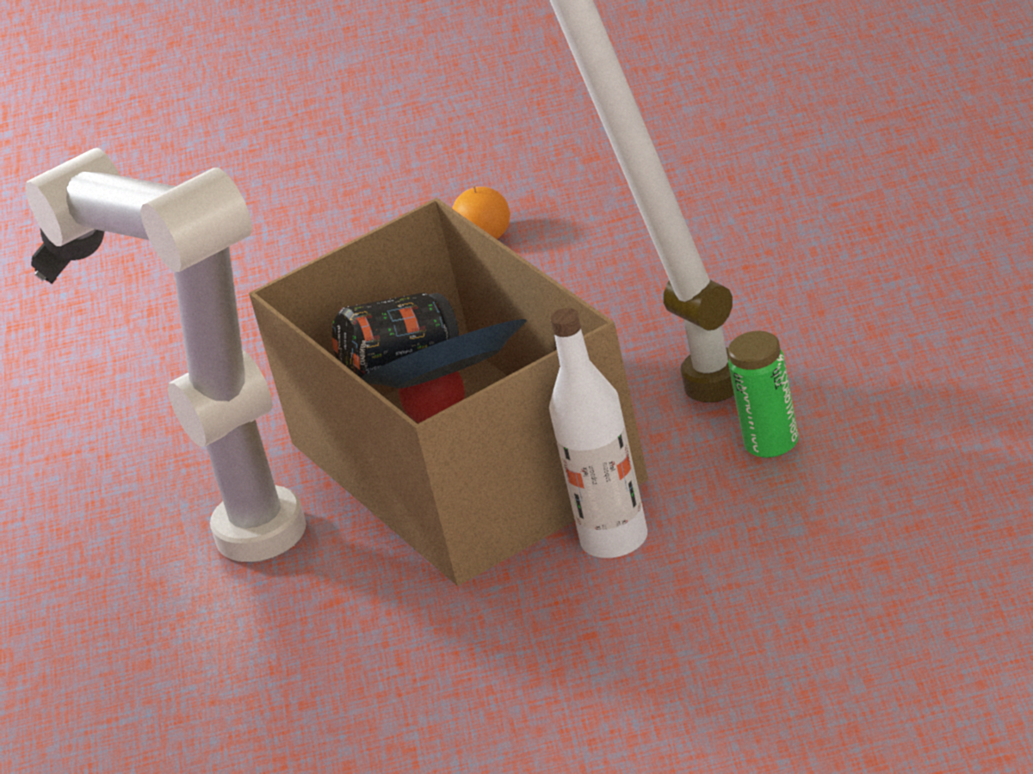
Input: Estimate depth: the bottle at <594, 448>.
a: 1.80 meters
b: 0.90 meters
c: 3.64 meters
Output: c
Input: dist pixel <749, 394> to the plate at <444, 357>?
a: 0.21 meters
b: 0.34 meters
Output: b
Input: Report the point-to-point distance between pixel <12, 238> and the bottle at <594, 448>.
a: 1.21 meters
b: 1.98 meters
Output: a
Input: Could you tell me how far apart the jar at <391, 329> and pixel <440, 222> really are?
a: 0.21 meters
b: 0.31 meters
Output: a
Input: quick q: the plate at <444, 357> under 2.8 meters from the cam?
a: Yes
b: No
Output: b
